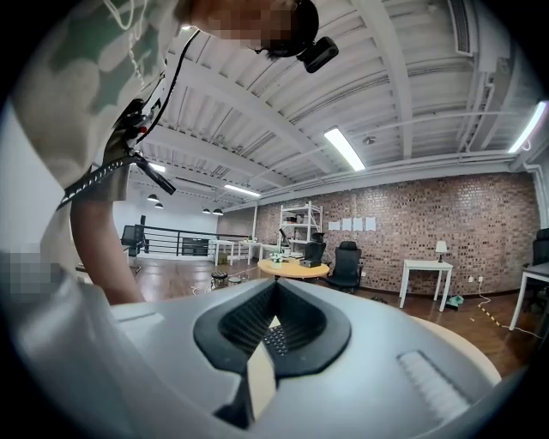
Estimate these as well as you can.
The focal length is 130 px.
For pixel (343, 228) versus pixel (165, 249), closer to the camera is pixel (343, 228).
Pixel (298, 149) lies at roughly 211 centimeters from the camera.
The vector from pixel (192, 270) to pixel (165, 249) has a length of 232 centimeters.
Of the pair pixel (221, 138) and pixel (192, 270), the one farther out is pixel (192, 270).
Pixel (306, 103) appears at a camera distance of 144 centimeters.
